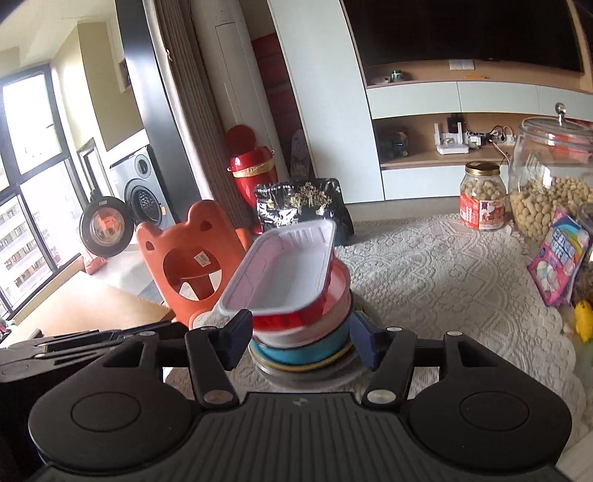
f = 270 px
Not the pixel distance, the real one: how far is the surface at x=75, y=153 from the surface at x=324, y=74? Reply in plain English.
As the crow flies, the surface at x=75, y=153 to the surface at x=324, y=74 is 2.52 metres.
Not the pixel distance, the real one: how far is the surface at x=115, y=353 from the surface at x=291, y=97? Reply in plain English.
As the crow flies, the surface at x=115, y=353 to the surface at x=291, y=97 is 2.06 metres.
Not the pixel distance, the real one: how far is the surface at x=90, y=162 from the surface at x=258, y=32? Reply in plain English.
As the crow flies, the surface at x=90, y=162 to the surface at x=258, y=32 is 1.99 metres.
